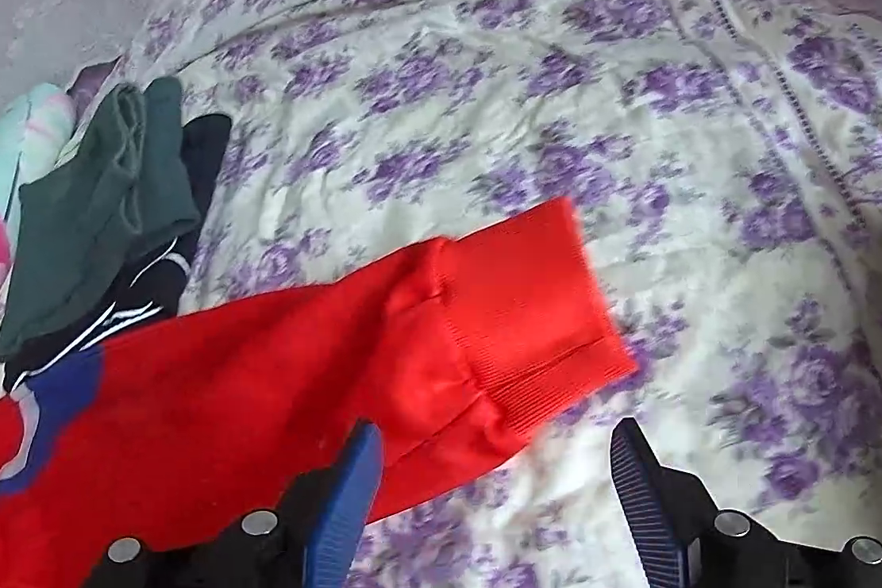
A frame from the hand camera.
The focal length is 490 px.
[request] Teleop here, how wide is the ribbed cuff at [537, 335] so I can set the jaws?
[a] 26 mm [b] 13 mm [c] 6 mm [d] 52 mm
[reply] d
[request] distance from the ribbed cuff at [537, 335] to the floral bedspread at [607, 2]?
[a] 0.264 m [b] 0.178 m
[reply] a
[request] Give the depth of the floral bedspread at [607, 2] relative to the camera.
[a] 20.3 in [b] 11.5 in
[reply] b
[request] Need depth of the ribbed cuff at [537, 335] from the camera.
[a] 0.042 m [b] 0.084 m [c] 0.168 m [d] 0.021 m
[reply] c
